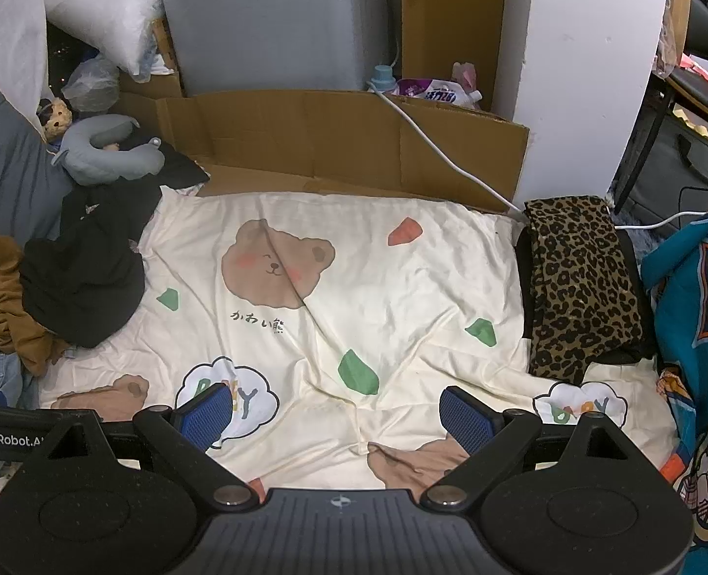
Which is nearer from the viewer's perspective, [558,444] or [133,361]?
[558,444]

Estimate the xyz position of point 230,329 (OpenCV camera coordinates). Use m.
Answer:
(-0.193, 0.065, 0.550)

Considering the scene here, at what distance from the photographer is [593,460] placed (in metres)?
0.058

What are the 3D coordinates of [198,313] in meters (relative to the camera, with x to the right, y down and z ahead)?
(-0.262, 0.043, 0.575)

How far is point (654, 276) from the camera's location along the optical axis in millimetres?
483

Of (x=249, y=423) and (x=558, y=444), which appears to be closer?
(x=558, y=444)

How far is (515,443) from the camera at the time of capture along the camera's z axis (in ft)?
0.240

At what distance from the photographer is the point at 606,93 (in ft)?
1.437

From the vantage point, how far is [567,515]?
0.044m

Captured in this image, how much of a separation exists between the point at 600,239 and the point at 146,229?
883 mm

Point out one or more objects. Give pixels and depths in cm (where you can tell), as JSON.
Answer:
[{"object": "folded leopard-print garment", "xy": [581, 285], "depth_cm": 48.1}, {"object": "white cable", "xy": [456, 167]}, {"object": "cardboard panel", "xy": [336, 133], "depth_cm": 70.3}]

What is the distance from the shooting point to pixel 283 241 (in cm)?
66.1

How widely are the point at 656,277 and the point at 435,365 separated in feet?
1.438

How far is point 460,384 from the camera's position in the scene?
479 mm

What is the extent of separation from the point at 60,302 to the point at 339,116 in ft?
2.088

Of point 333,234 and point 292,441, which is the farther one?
point 333,234

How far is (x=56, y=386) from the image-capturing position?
0.481 metres

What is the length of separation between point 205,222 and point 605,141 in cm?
79.8
